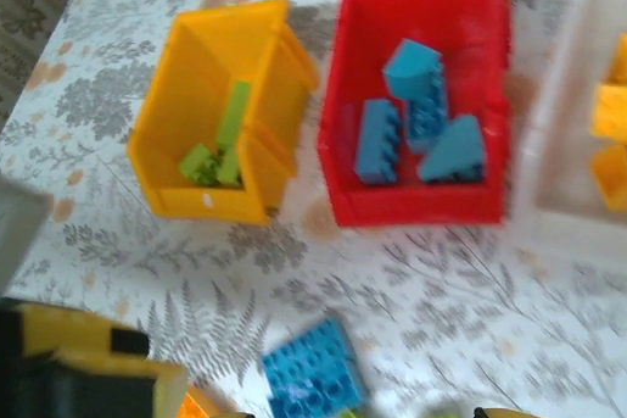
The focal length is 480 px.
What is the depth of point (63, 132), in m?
0.563
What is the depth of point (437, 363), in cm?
32.4
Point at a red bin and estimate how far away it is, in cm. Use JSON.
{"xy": [410, 210], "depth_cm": 32.6}
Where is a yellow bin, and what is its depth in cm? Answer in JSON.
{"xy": [210, 210], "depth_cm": 39.6}
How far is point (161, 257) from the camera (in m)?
0.443
